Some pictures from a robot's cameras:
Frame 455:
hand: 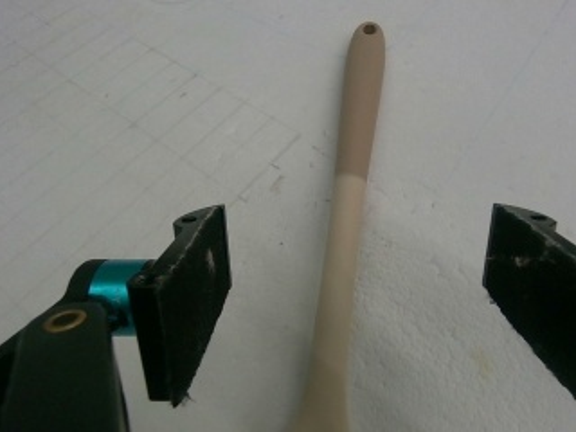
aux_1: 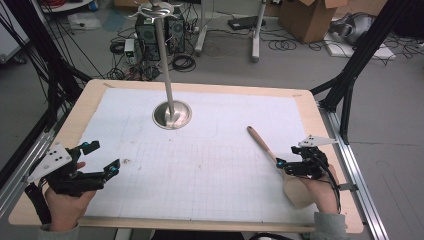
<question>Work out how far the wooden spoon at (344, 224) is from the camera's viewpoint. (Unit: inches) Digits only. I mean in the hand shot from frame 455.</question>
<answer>6.9</answer>
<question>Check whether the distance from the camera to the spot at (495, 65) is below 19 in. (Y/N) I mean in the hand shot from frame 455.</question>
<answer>Y</answer>
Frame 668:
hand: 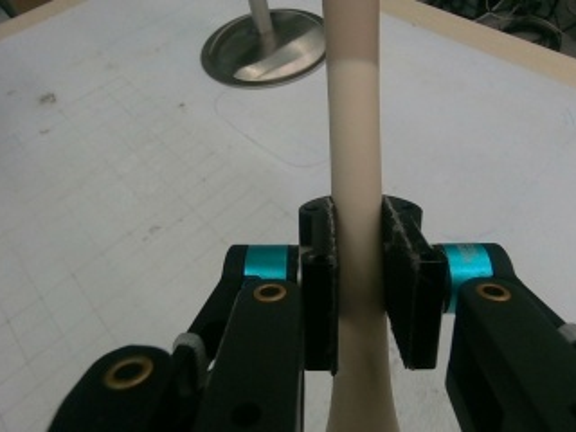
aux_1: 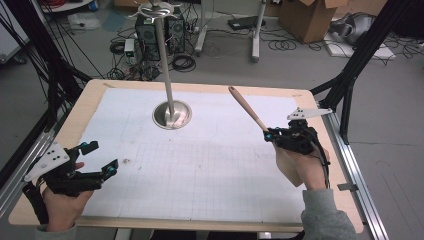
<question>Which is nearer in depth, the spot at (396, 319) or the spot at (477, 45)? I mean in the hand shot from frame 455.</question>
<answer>spot at (396, 319)</answer>
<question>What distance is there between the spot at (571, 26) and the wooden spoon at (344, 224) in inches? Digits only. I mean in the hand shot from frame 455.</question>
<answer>8.2</answer>
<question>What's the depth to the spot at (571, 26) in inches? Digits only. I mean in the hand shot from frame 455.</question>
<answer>9.2</answer>
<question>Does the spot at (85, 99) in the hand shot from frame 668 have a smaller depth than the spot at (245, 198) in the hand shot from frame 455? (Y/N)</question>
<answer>N</answer>
